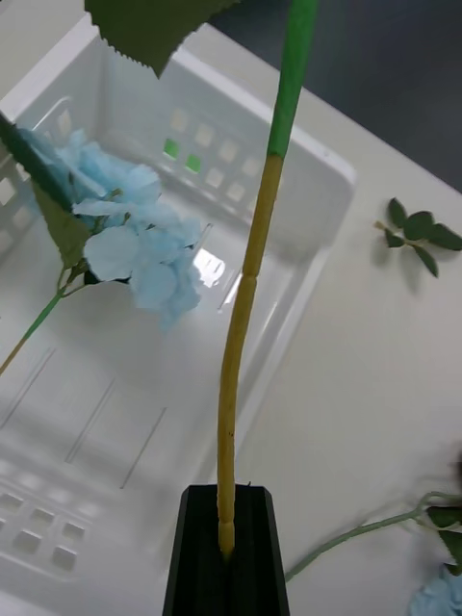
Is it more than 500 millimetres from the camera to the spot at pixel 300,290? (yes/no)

No.

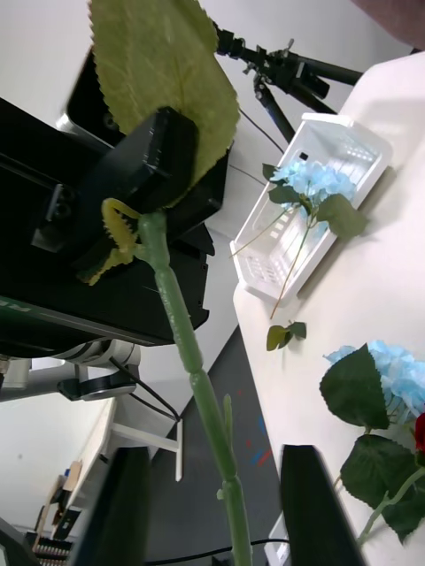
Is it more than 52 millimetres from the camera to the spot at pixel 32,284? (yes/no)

Yes.

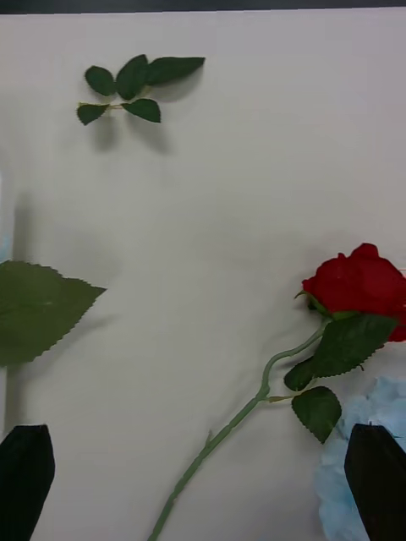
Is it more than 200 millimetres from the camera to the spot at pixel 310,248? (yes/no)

Yes.

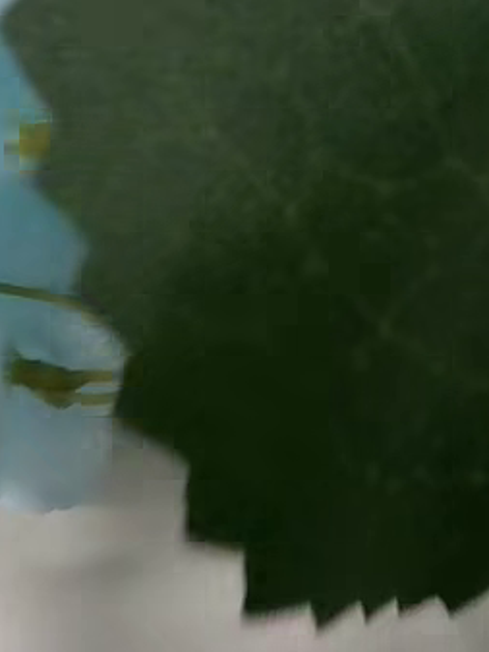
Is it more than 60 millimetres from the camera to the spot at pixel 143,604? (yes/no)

Yes.

